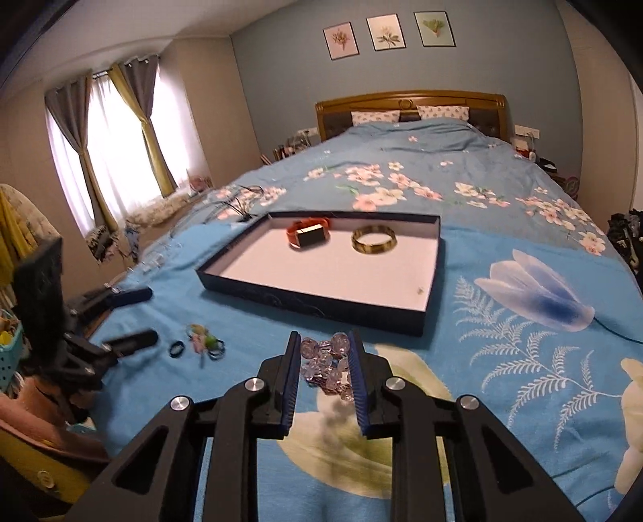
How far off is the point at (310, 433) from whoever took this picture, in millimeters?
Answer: about 153 mm
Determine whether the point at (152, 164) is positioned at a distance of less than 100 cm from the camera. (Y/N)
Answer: N
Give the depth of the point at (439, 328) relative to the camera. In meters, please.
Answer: about 0.202 m
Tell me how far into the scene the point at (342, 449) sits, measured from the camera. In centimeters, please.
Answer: about 13.8 cm
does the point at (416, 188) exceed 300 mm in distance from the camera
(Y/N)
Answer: Y
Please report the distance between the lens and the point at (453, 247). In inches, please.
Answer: about 11.3 in
